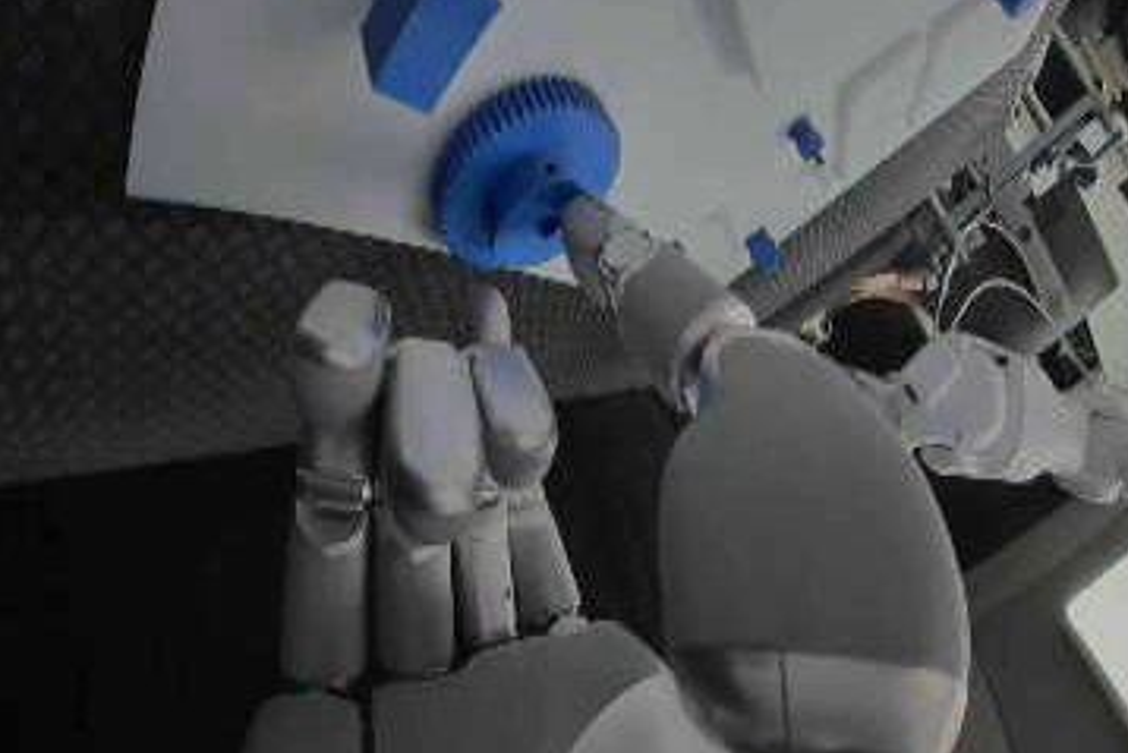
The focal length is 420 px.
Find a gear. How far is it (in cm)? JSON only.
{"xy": [521, 174], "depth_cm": 10.8}
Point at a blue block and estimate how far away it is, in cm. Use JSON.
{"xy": [423, 4], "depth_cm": 5.0}
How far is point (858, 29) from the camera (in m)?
0.134
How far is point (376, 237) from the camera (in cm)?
12.7
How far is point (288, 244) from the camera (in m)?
0.107
